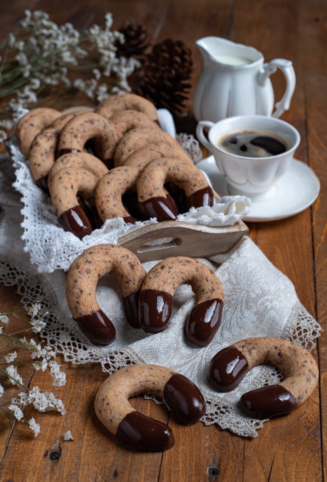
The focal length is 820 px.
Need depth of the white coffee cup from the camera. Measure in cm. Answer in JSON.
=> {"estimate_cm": 80.2}
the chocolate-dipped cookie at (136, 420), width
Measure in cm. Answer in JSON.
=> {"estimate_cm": 6.6}
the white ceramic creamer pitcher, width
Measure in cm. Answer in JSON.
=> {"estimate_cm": 10.6}
